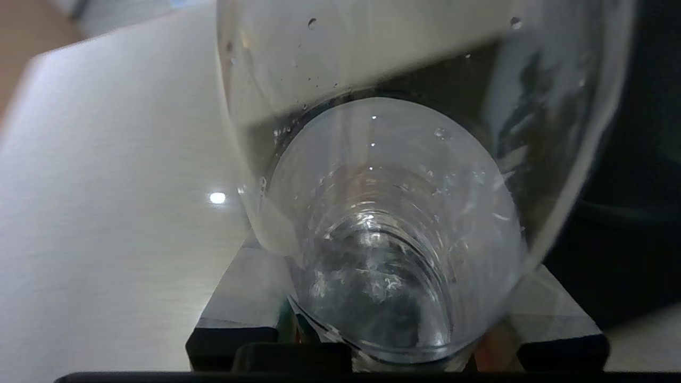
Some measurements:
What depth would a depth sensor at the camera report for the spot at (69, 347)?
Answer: I'd estimate 26.8 centimeters.
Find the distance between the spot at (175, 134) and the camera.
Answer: Around 39.6 centimeters.
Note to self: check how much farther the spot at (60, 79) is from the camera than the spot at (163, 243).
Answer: About 21.8 centimeters.
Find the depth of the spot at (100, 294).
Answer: It's roughly 29.1 centimeters from the lens.
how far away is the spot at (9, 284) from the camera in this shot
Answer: Roughly 31.6 centimeters from the viewpoint.
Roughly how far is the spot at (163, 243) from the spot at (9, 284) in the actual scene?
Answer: 15.1 centimeters
